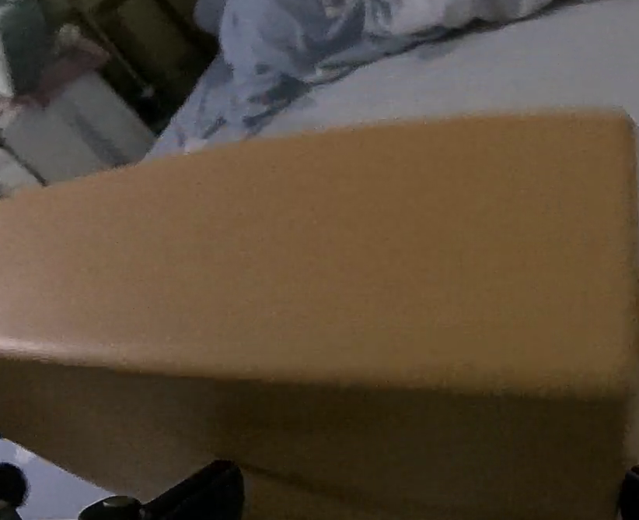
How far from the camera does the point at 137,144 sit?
1.499m

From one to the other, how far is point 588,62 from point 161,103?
1.309 meters

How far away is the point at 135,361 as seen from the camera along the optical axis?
0.313 ft

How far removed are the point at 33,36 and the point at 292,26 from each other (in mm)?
630

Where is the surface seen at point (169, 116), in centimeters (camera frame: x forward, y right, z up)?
(163.9, -44.5, 41.9)

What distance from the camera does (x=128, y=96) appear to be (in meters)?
1.554

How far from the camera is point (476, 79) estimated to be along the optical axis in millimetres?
690

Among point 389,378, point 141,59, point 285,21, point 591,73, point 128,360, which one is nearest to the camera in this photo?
point 389,378

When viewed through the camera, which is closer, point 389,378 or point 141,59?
point 389,378

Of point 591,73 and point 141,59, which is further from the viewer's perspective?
point 141,59

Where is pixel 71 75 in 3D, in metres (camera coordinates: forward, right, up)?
(1.328, -0.636, 0.466)

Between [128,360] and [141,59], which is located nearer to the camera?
[128,360]

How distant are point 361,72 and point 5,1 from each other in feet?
3.006

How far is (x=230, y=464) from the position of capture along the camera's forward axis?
120 mm

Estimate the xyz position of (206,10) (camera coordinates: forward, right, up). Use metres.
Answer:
(1.337, -0.298, 0.613)

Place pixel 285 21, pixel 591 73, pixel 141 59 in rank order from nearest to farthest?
1. pixel 591 73
2. pixel 285 21
3. pixel 141 59

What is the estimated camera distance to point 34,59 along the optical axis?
1.109m

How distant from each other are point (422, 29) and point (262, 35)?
0.281 m

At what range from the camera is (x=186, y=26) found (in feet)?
5.184

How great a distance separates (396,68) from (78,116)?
90.7cm

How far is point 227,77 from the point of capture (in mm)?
1190

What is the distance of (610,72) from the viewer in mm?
567

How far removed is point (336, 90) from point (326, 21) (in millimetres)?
125
